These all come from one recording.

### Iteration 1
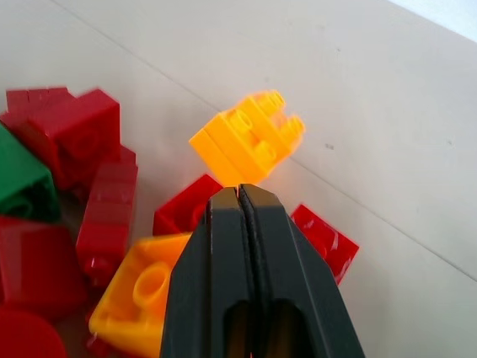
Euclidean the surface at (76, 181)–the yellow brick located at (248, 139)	7 cm
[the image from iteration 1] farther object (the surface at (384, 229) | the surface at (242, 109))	the surface at (384, 229)

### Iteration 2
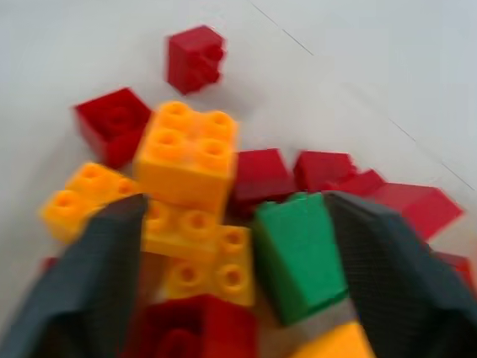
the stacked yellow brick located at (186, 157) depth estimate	11 cm
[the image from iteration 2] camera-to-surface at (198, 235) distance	12 cm

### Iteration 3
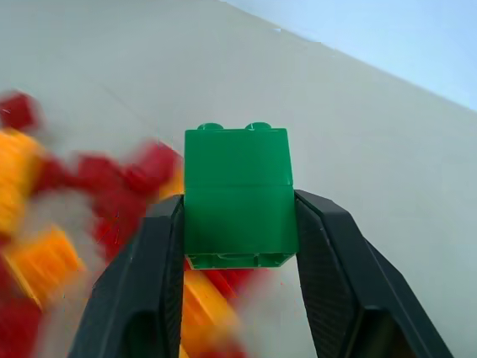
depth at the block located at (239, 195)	9 cm
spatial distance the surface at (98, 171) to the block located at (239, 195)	19 cm
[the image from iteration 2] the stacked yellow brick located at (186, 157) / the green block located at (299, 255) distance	5 cm
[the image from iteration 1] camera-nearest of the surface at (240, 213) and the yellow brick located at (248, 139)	the surface at (240, 213)
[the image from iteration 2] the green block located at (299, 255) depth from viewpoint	12 cm
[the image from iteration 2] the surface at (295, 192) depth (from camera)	15 cm
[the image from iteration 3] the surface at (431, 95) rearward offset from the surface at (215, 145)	38 cm
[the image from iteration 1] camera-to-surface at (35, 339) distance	9 cm
